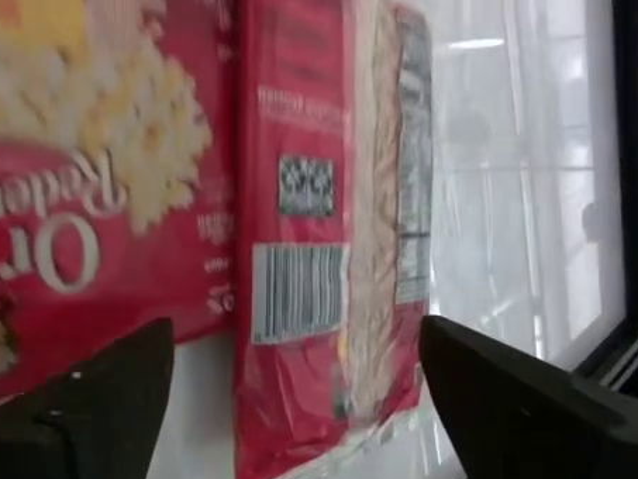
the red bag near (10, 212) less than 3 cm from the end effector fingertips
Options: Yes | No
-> No
